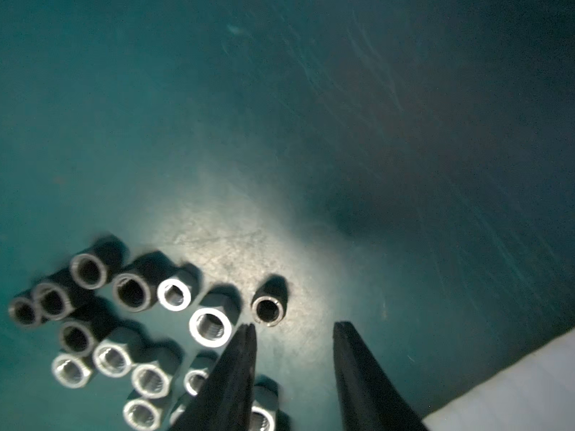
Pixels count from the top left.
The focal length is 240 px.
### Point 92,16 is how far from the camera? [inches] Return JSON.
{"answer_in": 4.6}

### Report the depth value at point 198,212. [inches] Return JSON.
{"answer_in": 5.2}

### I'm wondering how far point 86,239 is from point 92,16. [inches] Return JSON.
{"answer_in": 4.3}

